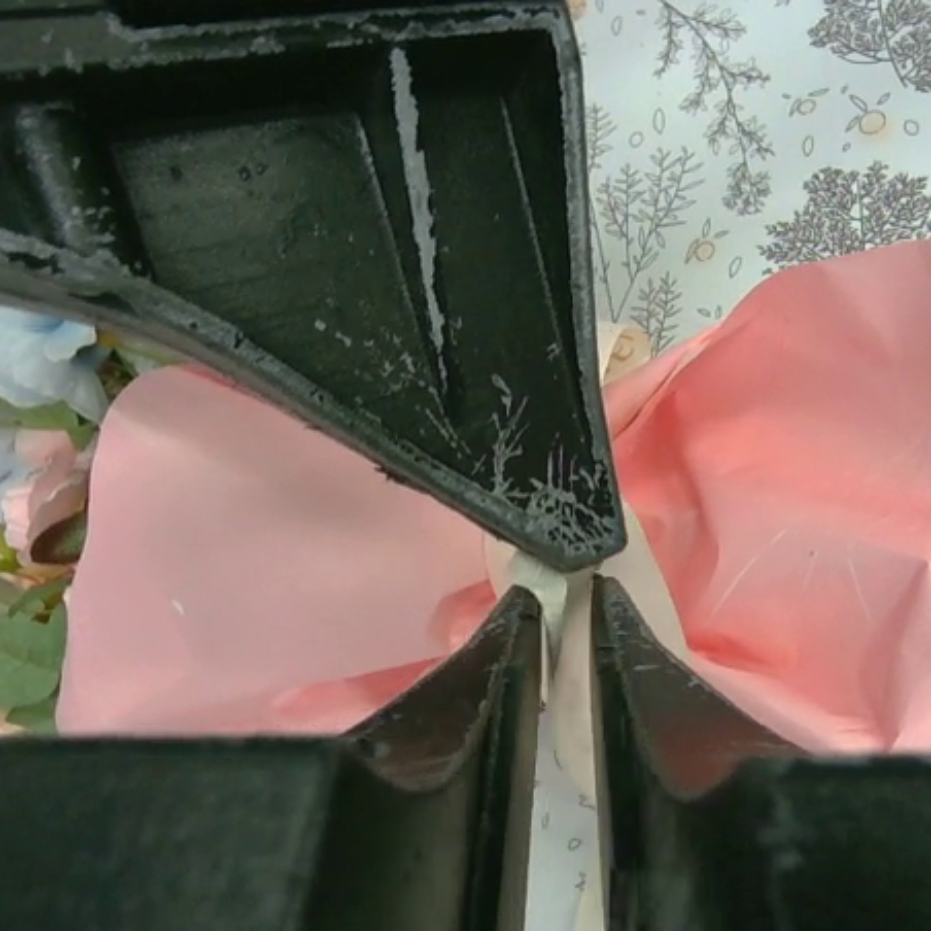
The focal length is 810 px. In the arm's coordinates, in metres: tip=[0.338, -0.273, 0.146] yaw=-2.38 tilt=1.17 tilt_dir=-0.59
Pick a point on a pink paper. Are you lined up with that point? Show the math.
Pink paper: at (929, 524)
Going straight down, the gripper lands at: (563, 603)
Gap right in the picture ≈ 0.060 m
Gap up in the picture ≈ 0.022 m
Picture right, in the arm's axes = (cos(yaw), sin(yaw)) = (cos(-2.38), sin(-2.38)) = (-0.724, -0.690)
Picture up, in the arm's axes = (-sin(yaw), cos(yaw)) = (0.690, -0.724)
Move = gap right · picture right + gap up · picture up = 0.060 · (-0.724, -0.690) + 0.022 · (0.690, -0.724) = (-0.028, -0.057) m
Target = tip + move = (0.338, -0.273) + (-0.028, -0.057) = (0.310, -0.330) m
Length of the move = √((-0.028)² + (-0.057)²) = 0.064 m
Lined up (within 0.02 m)? 0.064 ≥ 0.02, so no
